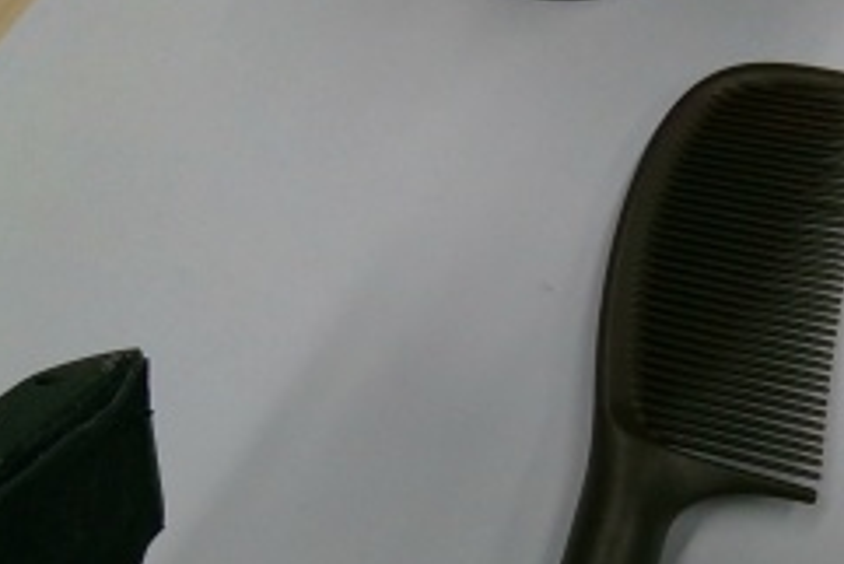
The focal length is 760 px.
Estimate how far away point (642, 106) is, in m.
0.196
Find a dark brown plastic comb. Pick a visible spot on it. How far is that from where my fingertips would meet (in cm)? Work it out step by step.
Where the fingertips would meet: at (541, 388), depth ≈ 11.2 cm
Dark brown plastic comb: at (733, 243), depth ≈ 17.3 cm
Ahead = object depth - fingertip depth = 17.3 - 11.2 = 6.1 cm
Right of the fingertips ≈ 5.0 cm
Down from the fingertips ≈ -3.2 cm
Straight-line distance = √(ahead² + right² + down²) = √(6.1² + 5.0² + (-3.2)²) = 8.5 cm
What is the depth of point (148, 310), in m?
0.215
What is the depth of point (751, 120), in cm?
18.3
